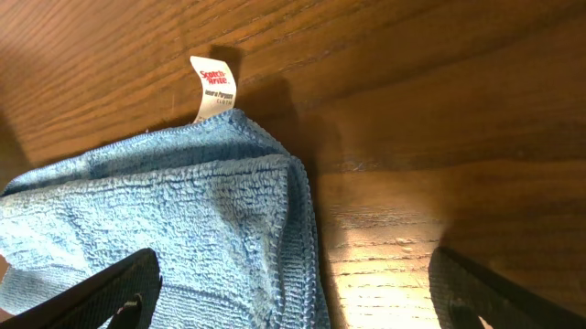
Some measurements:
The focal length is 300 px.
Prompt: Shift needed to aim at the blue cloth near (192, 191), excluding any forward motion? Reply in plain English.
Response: Adjust 3.9 centimetres left and 1.1 centimetres up.

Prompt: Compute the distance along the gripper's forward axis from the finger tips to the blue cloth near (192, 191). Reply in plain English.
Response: 3.1 centimetres in the pointing direction.

